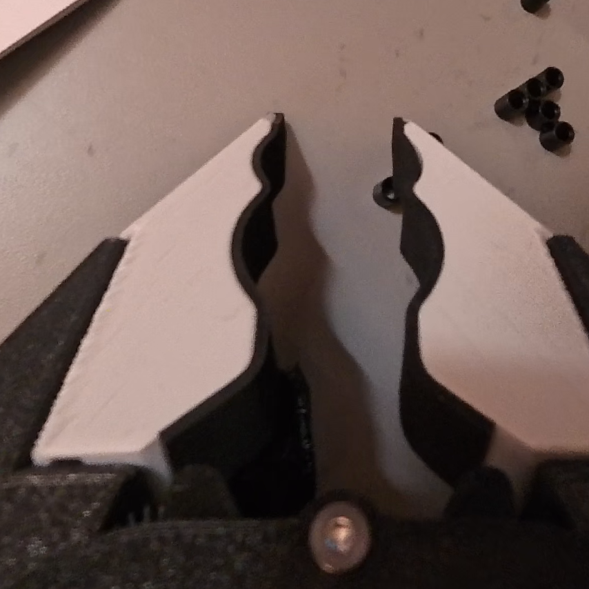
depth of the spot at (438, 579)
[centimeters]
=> 5.4 centimetres
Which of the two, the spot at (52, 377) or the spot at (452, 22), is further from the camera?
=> the spot at (452, 22)
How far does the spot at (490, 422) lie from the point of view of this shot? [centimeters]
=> 6.8 centimetres
